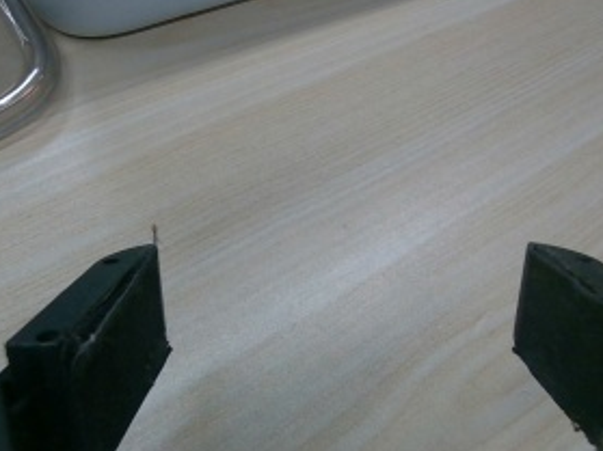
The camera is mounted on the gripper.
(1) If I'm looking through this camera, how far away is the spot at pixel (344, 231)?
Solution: 15.4 cm
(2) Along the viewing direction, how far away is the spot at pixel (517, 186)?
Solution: 16.8 cm
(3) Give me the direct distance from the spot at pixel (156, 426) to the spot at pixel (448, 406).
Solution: 7.7 cm
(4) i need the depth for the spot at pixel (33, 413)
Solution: 6.3 cm
